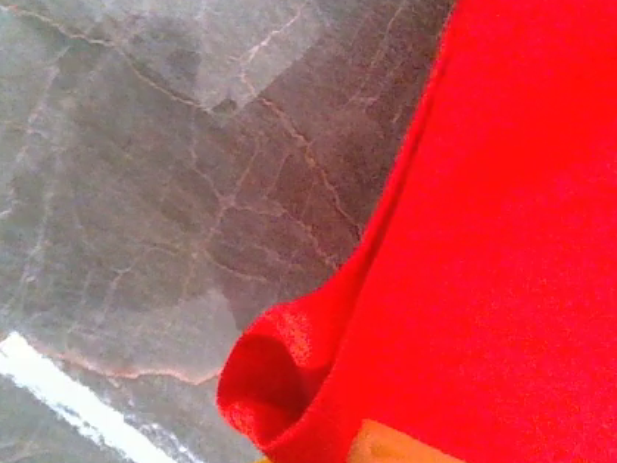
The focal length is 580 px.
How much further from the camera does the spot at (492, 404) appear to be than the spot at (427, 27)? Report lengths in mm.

24mm

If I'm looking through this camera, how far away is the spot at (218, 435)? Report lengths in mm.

157mm

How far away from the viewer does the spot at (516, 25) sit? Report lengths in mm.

148mm

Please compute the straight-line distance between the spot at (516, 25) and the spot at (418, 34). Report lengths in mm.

27mm

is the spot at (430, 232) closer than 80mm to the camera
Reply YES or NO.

NO

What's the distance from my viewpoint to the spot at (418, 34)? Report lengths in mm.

144mm

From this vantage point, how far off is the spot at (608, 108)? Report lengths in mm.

157mm

